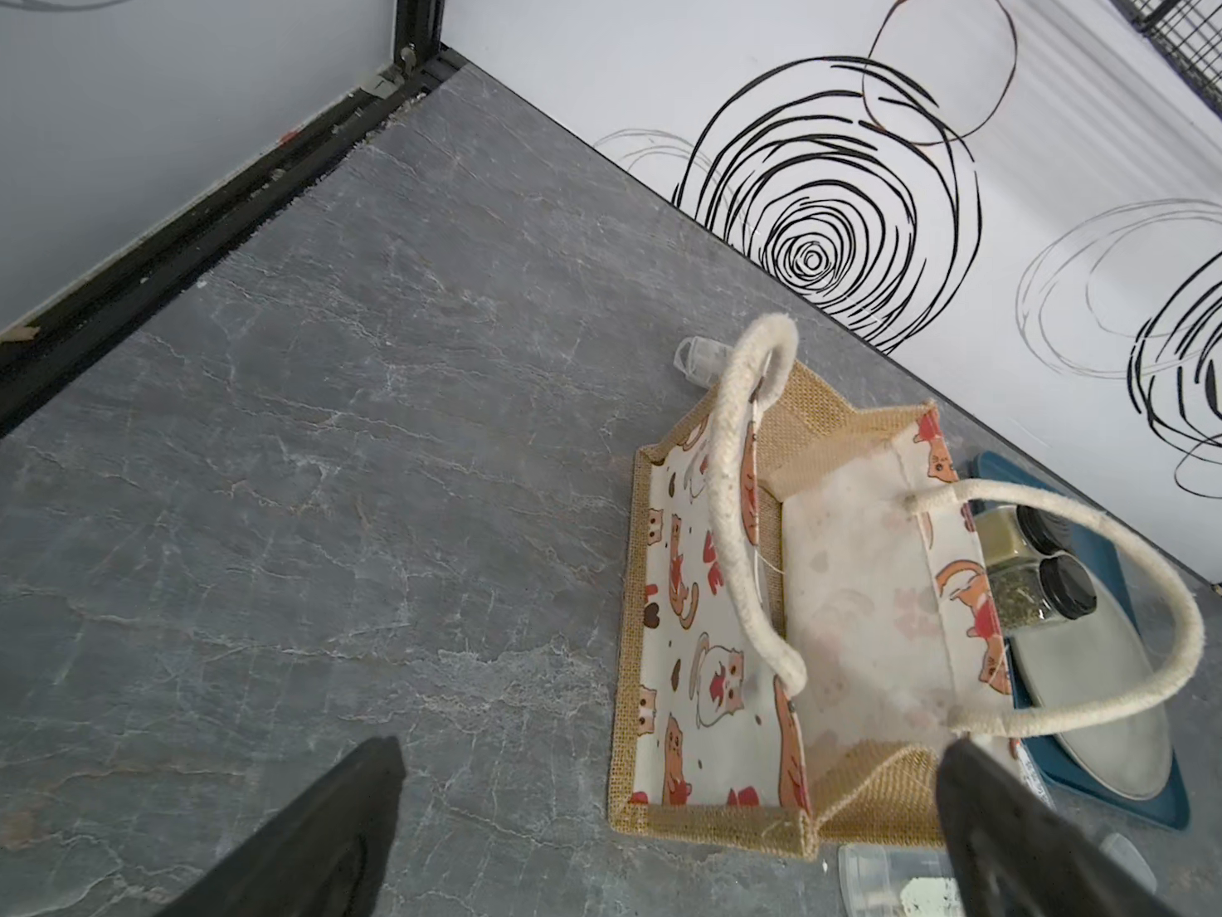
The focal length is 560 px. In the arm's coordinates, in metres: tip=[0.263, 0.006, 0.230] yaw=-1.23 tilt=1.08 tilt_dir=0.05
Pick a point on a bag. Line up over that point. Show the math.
Bag: pixel (799, 607)
Where the gripper would land: (449, 786)
Offset right in the picture ≈ 0.207 m
Offset up in the picture ≈ 0.099 m
Picture right, in the arm's axes = (cos(yaw), sin(yaw)) = (cos(-1.23), sin(-1.23)) = (0.334, -0.942)
Picture up, in the arm's axes = (-sin(yaw), cos(yaw)) = (0.942, 0.334)
Move = offset right × picture right + offset up × picture up = 0.207 × (0.334, -0.942) + 0.099 × (0.942, 0.334) = (0.162, -0.162) m
New position = tip + move = (0.263, 0.006) + (0.162, -0.162) = (0.425, -0.156) m
Distance to move = √(0.162² + (-0.162)²) = 0.229 m
Already lined up (within 0.02 m)? 0.229 ≥ 0.02, so no
